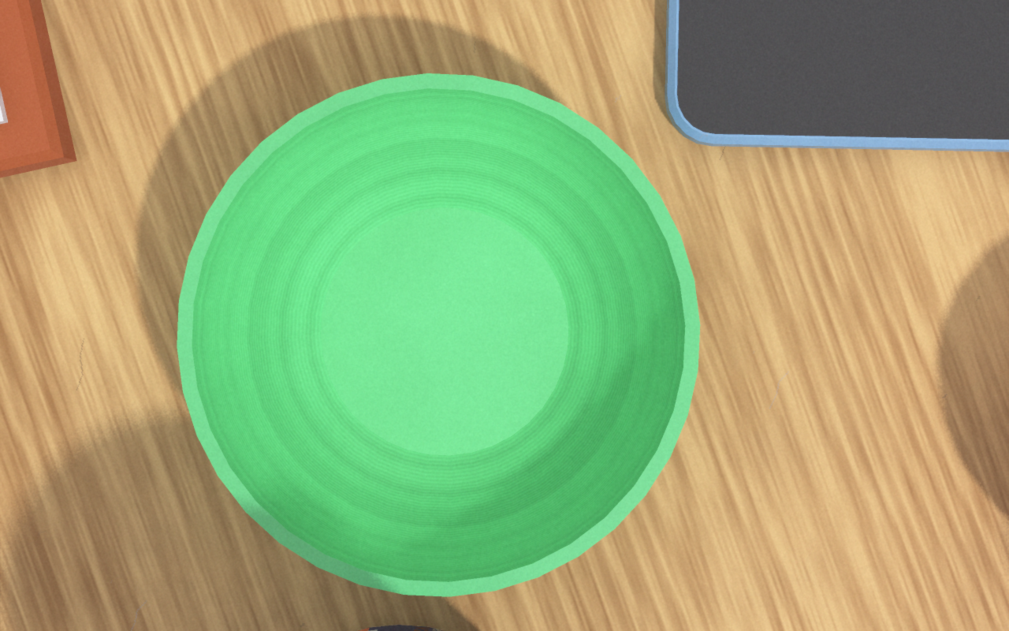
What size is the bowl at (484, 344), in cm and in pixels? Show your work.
Real span ≈ 10.5 cm
Opposite edges: (183, 278), (693, 391)
Span in the image = √((693 - 183)² + (391 - 278)²) = 522 px
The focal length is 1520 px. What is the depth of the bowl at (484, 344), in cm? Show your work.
Distance from the camera = focal length × real span / span in the image = 1520 × 10.5 / 522 = 30.6 cm
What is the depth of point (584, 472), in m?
0.322
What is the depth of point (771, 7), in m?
0.331
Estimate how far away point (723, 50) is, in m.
0.331
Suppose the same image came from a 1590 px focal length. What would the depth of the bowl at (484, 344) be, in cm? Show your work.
Distance from the camera = focal length × real span / span in the image = 1590 × 10.5 / 522 = 32.0 cm
